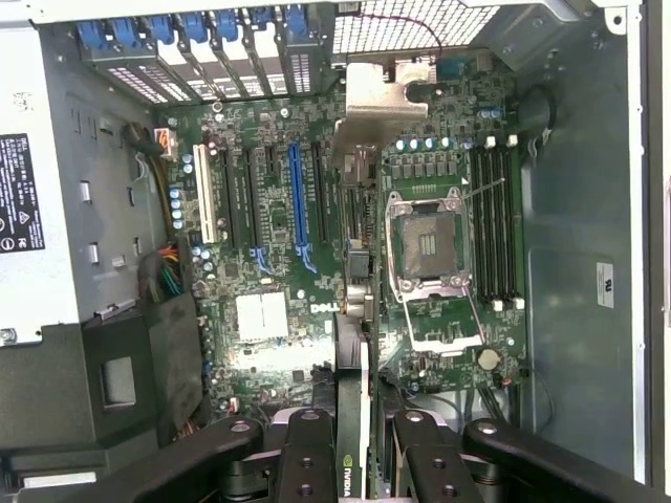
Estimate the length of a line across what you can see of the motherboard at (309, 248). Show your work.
Physical size ≈ 30.5 cm
Endpoints: (192, 267), (520, 216)
Size in pixels = sqrt((520 - 192)^2 + (267 - 216)^2) = 332 px
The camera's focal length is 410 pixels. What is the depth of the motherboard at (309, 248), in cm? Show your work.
Distance from the camera = focal length * physical size / size in pixels = 410 * 30.5 / 332 = 37.7 cm
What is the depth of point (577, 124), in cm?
29.1
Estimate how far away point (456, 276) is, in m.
0.38
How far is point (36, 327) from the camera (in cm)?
23.2
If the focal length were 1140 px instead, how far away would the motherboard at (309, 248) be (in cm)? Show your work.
Distance from the camera = focal length * physical size / size in pixels = 1140 * 30.5 / 332 = 104.7 cm
